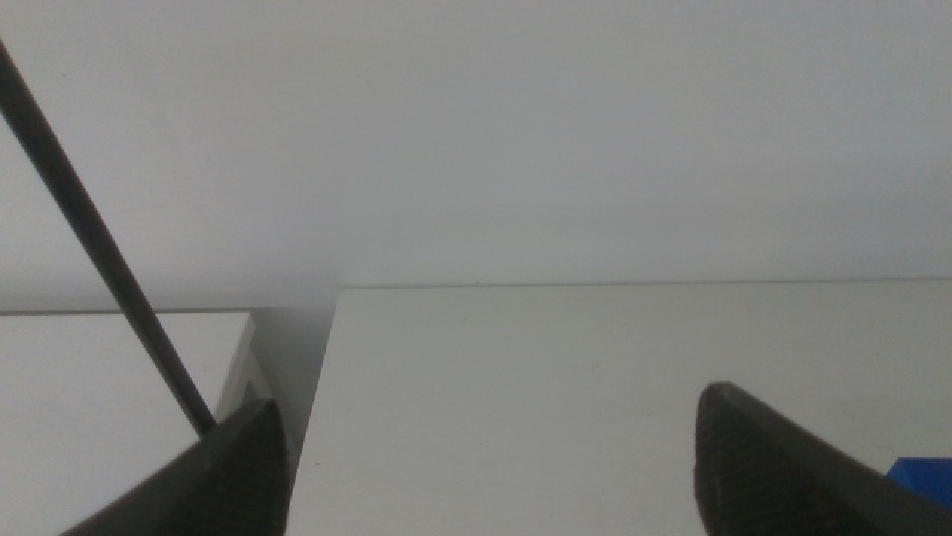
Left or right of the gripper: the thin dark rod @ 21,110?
Left
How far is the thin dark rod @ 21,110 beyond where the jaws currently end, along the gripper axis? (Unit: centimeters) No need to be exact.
Approximately 24 centimetres
